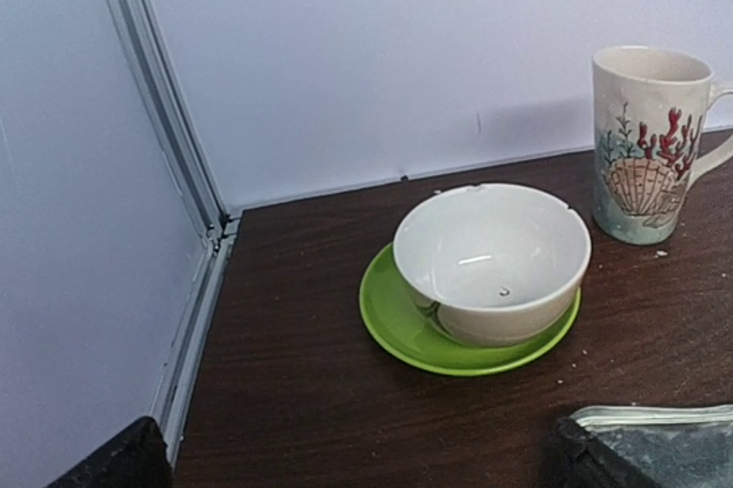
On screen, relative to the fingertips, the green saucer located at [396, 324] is higher.
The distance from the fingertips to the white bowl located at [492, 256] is 23 cm.
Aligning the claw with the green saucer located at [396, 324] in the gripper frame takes 3 cm to the right and 10 cm down.
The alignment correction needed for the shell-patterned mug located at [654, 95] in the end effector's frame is 19 cm to the right and 6 cm up.
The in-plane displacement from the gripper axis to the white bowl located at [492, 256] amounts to 10 cm to the right and 6 cm down.
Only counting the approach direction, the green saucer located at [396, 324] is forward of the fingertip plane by 17 cm.
